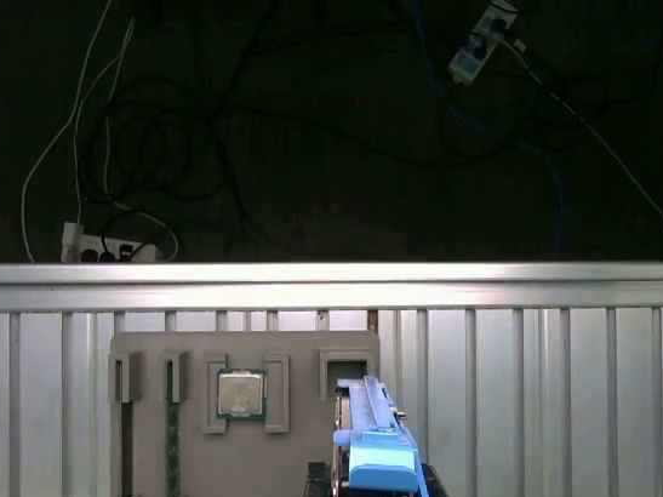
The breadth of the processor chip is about 34 mm.
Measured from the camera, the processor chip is 358 mm away.
